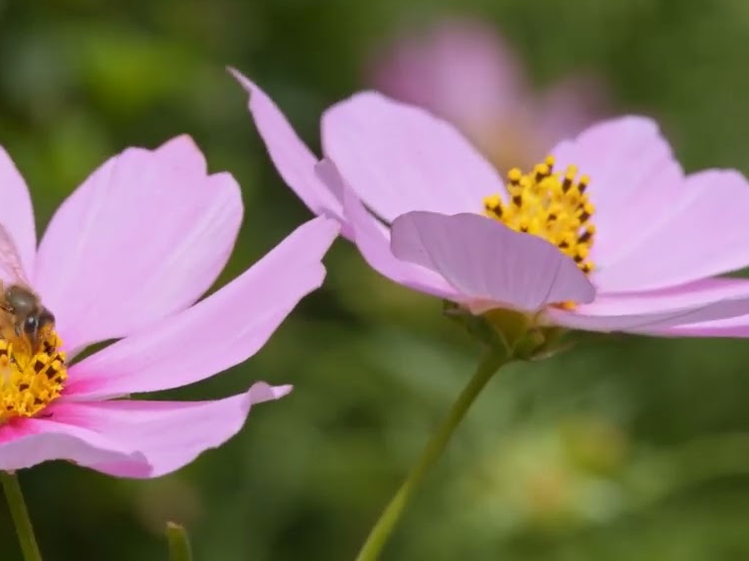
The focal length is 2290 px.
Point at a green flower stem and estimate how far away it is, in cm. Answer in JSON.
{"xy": [431, 453], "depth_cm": 18.9}
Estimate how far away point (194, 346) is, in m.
0.195
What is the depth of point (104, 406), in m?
0.202
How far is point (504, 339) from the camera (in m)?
0.201
